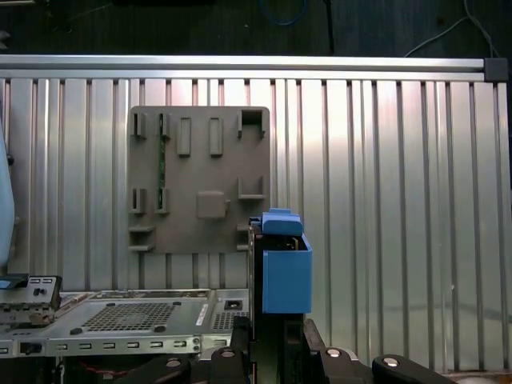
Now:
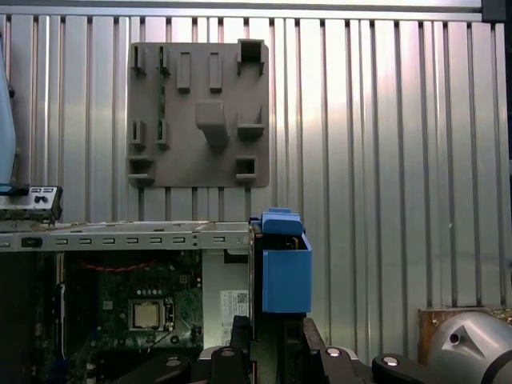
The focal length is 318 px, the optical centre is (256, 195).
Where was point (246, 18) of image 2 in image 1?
[246, 79]
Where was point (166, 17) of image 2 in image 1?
[166, 79]
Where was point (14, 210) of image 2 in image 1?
[12, 303]
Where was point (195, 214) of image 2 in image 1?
[196, 280]
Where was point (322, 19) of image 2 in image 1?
[324, 80]
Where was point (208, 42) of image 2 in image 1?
[208, 104]
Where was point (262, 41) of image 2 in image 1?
[263, 108]
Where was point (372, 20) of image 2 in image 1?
[374, 80]
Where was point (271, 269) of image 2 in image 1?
moved
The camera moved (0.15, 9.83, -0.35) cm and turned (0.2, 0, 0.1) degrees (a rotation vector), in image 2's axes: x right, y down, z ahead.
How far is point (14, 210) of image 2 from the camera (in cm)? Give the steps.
Match in image 1: (12, 303)
Lens distortion: small
Without the rotation = (12, 303) rotated by (-0.2, 0, -0.1) degrees = (12, 305)
Shift in y = 305 - 210 = 95 px
Pixels from centre = 305 - 195 = 110 px
Depth = (focal length * move down - pixels from centre * move ahead) / shift = (318 * 9.83 - 110 * (-0.35)) / 95 = (3125.94 - (-38.5)) / 95 = 3164.44 / 95 = 33.3 cm
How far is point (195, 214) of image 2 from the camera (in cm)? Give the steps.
Match in image 1: (196, 280)
Lens distortion: small
Without the rotation = (196, 280) rotated by (-0.2, 0, -0.1) degrees = (196, 281)
Shift in y = 281 - 214 = 67 px
Pixels from centre = 281 - 195 = 86 px
Depth = (focal length * move down - pixels from centre * move ahead) / shift = (318 * 9.83 - 86 * (-0.35)) / 67 = (3125.94 - (-30.1)) / 67 = 3156.04 / 67 = 47.1 cm
